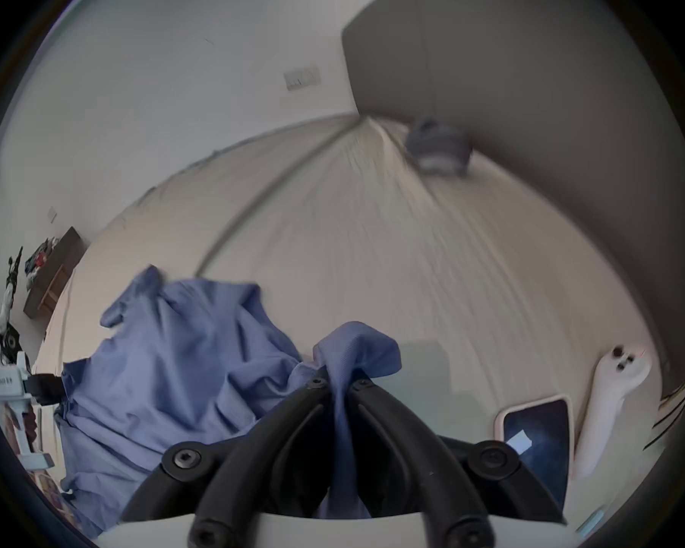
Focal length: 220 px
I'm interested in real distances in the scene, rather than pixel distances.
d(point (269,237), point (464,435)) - 32.4 cm.
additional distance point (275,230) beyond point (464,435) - 20.3 cm.
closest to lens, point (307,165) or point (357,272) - Point (357,272).
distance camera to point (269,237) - 30.4 cm.
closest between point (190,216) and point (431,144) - Point (431,144).
